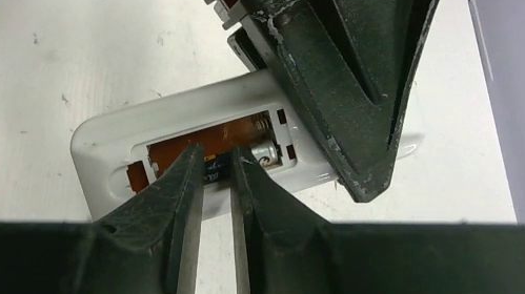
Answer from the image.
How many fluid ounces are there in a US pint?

There are 16 US fluid ounces in a US pint.

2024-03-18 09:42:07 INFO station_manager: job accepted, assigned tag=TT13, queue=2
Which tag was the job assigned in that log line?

TT13

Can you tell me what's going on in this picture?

A pale handheld device with rounded ends lies on a light surface, with its battery compartment exposed and a battery visible inside. Dark gripper fingers reach in from the bottom edge, and a chunky dark tool or jaw comes down over the device from the top right.

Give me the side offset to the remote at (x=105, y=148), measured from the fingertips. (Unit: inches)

left: 1.4 inches

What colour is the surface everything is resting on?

The surface is a whitish, pale grey colour.

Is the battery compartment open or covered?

Open, with the inside showing.

